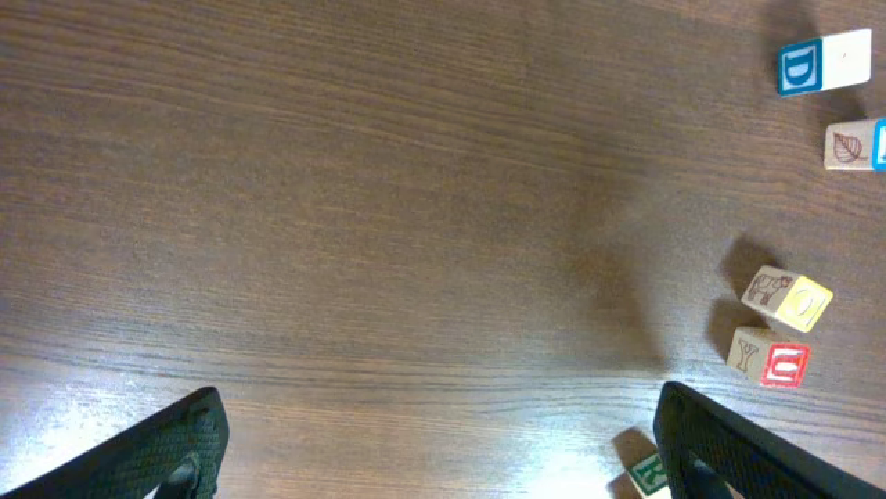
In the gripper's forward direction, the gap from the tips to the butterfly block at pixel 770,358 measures 16.2 centimeters.
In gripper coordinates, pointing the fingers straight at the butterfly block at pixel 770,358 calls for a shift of 21.5 centimeters right and 12.1 centimeters down.
